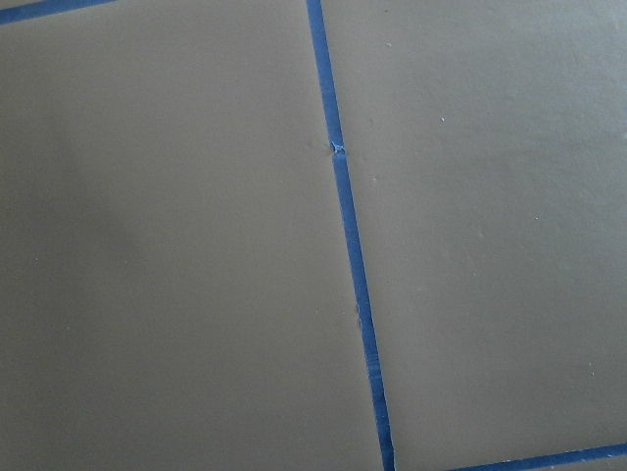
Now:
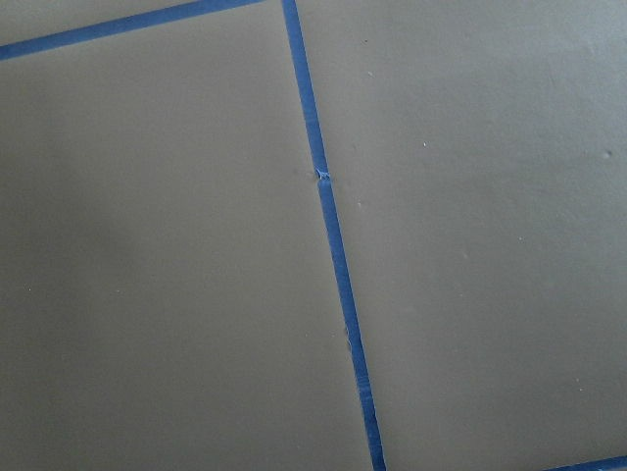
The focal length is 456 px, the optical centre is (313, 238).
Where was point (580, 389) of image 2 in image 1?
[592, 372]
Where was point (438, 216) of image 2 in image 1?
[454, 193]
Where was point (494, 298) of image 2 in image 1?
[508, 279]
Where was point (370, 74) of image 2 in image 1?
[389, 45]
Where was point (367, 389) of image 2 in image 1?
[377, 367]
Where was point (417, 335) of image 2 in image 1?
[429, 314]
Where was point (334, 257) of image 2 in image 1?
[347, 233]
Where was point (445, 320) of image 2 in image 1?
[458, 299]
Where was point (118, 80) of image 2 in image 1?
[130, 46]
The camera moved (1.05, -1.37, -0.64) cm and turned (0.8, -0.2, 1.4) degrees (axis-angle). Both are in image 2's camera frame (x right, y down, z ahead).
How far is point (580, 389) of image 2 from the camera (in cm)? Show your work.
Match in image 1: (592, 372)
Lens distortion: small
Corrected for the turn = (592, 372) rotated by (-0.8, 0.2, -1.4) degrees = (599, 372)
Parallax in x = 599 − 580 = 19 px
Pixels from centre = 599 − 313 = 286 px
Depth = (focal length × move right − pixels from centre × move ahead) ÷ parallax = (456 × 1.05 − 286 × (-0.64)) ÷ 19 = (478.8 − (-183.04)) ÷ 19 = 661.84 ÷ 19 = 34.8 cm
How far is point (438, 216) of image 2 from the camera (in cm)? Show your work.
Match in image 1: (454, 193)
Lens distortion: small
Corrected for the turn = (454, 193) rotated by (-0.8, 0.2, -1.4) degrees = (454, 196)
Parallax in y = 196 − 216 = -20 px
Pixels from centre = 196 − 238 = -42 px
Depth = (focal length × move down − pixels from centre × move ahead) ÷ parallax = (456 × (-1.37) − (-42) × (-0.64)) ÷ (-20) = (-624.72 − 26.88) ÷ (-20) = -651.6 ÷ (-20) = 32.6 cm
